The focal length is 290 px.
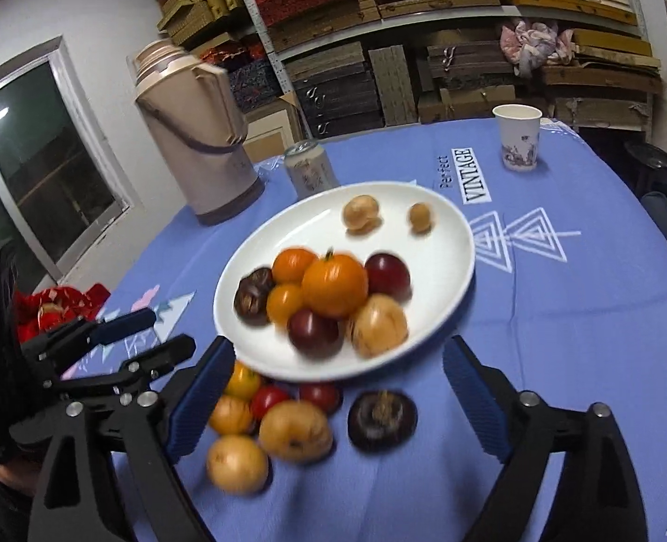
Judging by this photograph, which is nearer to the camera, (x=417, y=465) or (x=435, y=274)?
(x=417, y=465)

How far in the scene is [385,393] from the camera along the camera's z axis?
17.3 centimetres

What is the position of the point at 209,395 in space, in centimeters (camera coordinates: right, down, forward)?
(-4.5, 4.6, 9.1)

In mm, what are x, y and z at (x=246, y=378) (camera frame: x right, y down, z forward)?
(-66, 82, 201)

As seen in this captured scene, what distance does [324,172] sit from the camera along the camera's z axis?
39.6cm

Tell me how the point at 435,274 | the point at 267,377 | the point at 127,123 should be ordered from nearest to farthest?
the point at 267,377 < the point at 435,274 < the point at 127,123

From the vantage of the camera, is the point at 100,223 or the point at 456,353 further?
the point at 100,223

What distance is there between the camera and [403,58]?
99.1 cm

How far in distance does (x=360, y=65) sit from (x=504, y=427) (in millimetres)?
1388

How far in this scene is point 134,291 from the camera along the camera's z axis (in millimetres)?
440

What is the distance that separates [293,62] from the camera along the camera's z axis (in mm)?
1123

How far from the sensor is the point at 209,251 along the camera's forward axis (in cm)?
43.7

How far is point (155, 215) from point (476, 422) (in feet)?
5.359

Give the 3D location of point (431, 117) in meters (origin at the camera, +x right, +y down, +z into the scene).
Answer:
(0.450, -0.707, 1.138)

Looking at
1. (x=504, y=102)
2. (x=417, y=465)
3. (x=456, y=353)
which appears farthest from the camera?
(x=504, y=102)

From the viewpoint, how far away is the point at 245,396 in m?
0.198

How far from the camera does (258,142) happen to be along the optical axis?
4.417 ft

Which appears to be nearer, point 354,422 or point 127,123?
point 354,422

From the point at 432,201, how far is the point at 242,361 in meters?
0.238

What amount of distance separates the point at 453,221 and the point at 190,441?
0.858 feet

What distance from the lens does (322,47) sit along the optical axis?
1042mm

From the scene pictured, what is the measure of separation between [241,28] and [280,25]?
25.84 inches

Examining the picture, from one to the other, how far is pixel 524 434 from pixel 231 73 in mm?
1757
